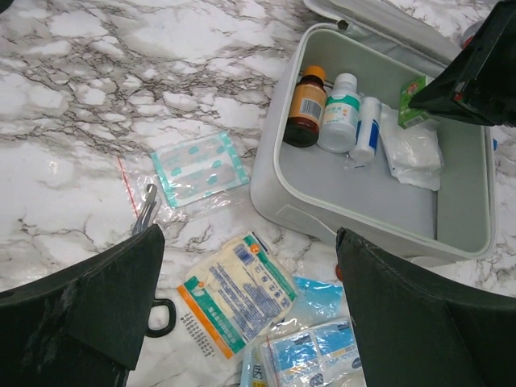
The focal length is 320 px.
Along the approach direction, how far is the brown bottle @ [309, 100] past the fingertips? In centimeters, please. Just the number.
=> 22.9
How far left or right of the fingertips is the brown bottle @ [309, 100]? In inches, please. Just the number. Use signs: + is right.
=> 2.4
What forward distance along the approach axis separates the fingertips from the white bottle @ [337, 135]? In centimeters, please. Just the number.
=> 20.6
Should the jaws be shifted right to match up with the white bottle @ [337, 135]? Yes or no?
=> Yes.
